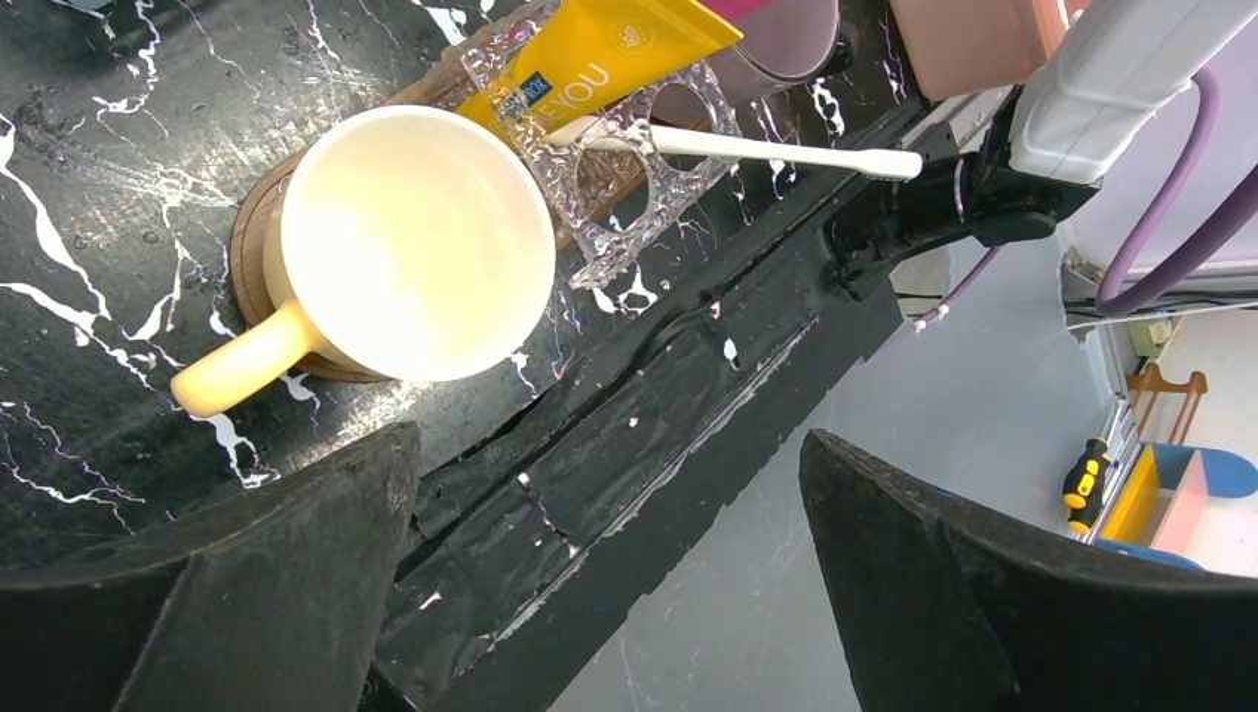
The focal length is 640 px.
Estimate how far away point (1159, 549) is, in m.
2.060
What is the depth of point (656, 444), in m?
0.401
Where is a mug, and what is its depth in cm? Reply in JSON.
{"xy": [408, 248], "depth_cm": 19.5}
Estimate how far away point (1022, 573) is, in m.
0.069
